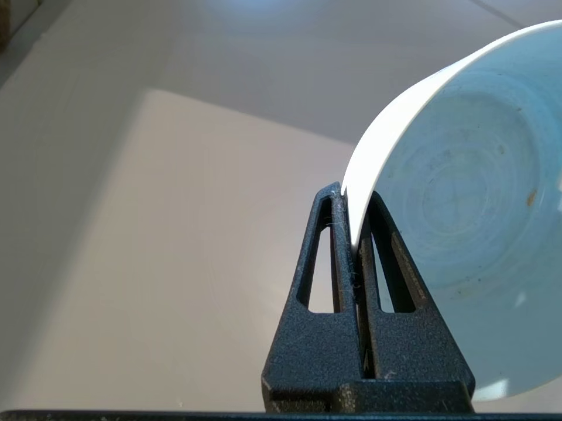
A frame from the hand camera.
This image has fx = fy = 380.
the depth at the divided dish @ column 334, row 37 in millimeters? not in view
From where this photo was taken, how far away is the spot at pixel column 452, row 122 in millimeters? approximately 145 millimeters
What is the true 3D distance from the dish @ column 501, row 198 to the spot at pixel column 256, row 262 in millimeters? approximately 110 millimeters
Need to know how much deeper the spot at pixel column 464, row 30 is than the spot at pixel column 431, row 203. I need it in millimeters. approximately 170 millimeters
